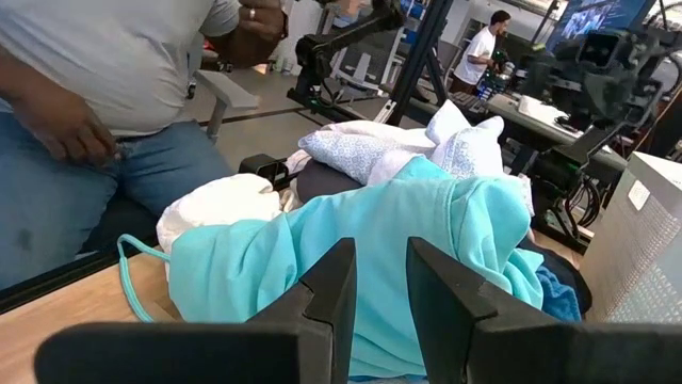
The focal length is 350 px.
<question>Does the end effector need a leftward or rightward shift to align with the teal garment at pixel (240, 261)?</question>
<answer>left</answer>
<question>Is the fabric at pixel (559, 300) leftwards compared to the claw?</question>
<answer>no</answer>
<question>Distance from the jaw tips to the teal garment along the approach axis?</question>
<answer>around 11.9 cm</answer>
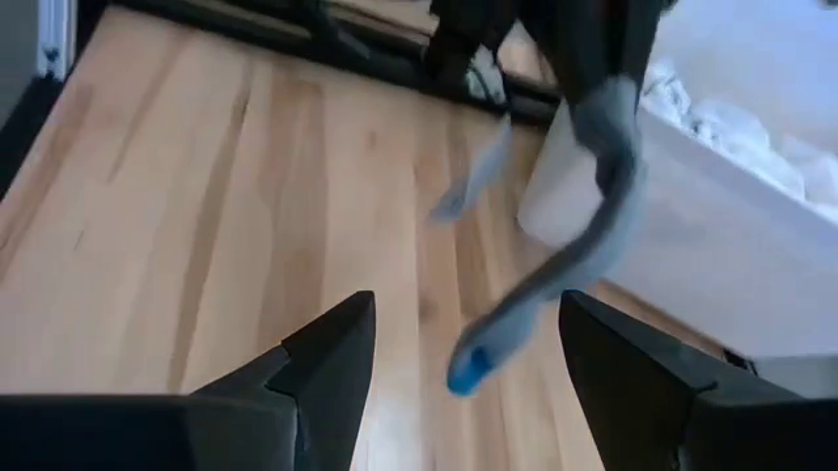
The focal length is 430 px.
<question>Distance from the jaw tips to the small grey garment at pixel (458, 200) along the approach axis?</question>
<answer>around 36.0 cm</answer>
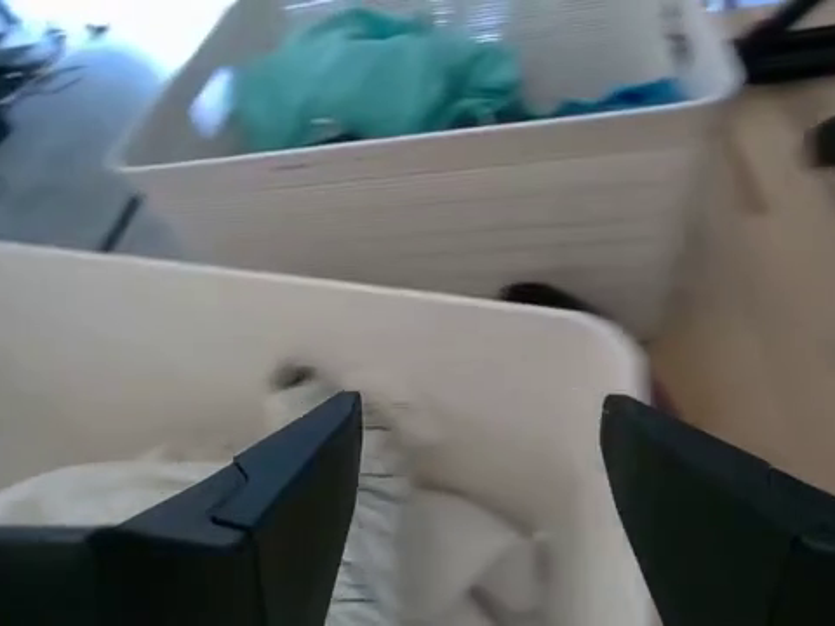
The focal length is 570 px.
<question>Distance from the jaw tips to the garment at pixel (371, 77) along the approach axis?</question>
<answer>around 39.1 cm</answer>
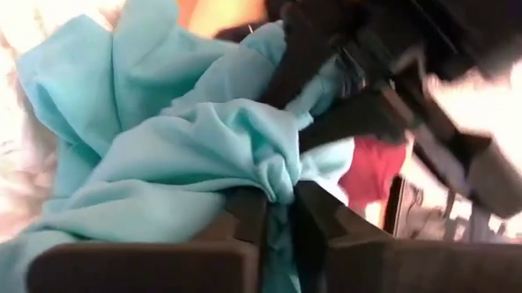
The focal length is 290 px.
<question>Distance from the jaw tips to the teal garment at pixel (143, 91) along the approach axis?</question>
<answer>around 8.7 cm</answer>
